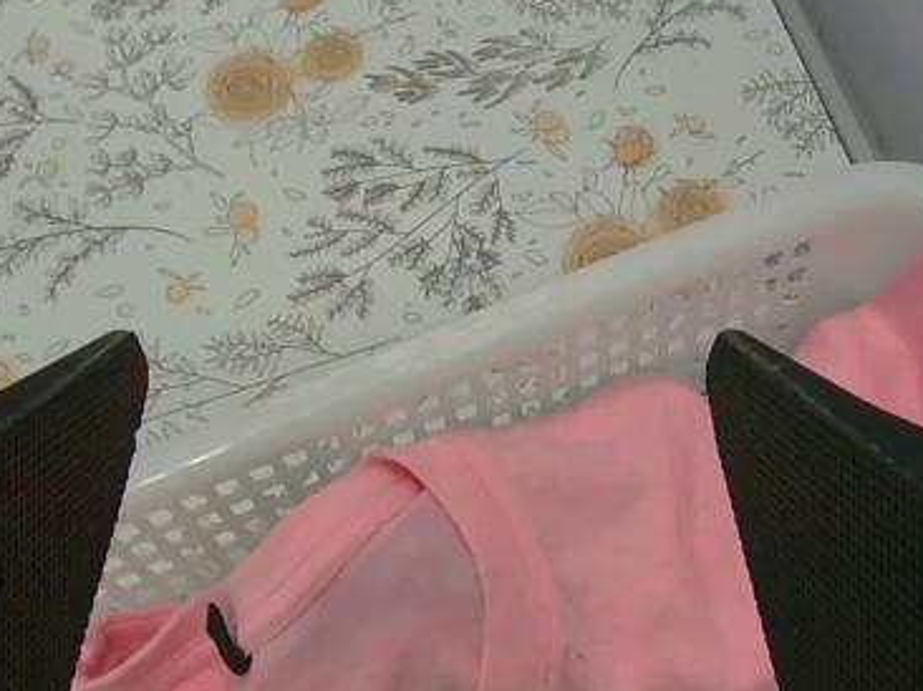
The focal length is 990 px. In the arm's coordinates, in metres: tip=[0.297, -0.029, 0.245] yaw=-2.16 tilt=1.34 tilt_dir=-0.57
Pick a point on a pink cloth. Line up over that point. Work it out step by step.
Pink cloth: pixel (500, 629)
Spot straight below the gripper: (462, 523)
Gap right in the picture: about 0.010 m
Gap up in the picture: about -0.027 m
Picture right, in the arm's axes = (cos(yaw), sin(yaw)) = (cos(-2.16), sin(-2.16)) = (-0.556, -0.831)
Picture up, in the arm's axes = (-sin(yaw), cos(yaw)) = (0.831, -0.556)
Move = gap right * picture right + gap up * picture up = 0.010 * (-0.556, -0.831) + (-0.027) * (0.831, -0.556) = (-0.028, 0.007) m
Goal = tip + move = (0.297, -0.029) + (-0.028, 0.007) = (0.269, -0.022) m
Length of the move = sqrt((-0.028)^2 + 0.007^2) = 0.029 m
Lined up to begin with (within 0.02 m)? 0.029 >= 0.02, so no
